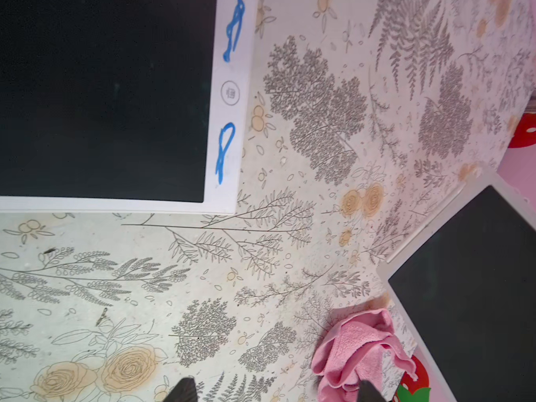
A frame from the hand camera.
Query: Does the white-framed drawing tablet at (529, 329) lie left or right of the jaws?
Result: For the white-framed drawing tablet at (529, 329), it's right.
Query: Find the distance between the white-framed drawing tablet at (529, 329) and the camera. Measure in millimeters.
Result: Estimated at 215 millimeters.
